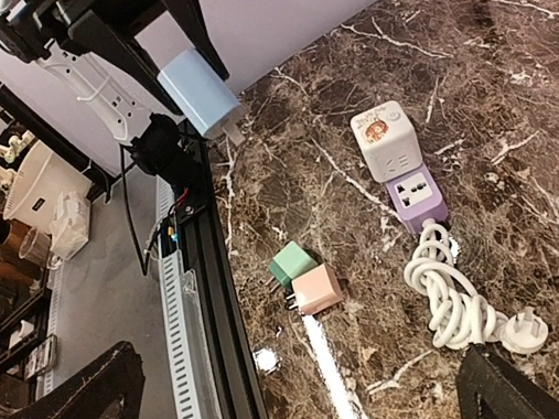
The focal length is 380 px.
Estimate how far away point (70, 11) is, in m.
0.167
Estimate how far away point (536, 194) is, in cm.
33.4
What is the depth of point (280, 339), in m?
0.391
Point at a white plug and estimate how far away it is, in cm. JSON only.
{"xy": [385, 136], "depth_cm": 36.1}
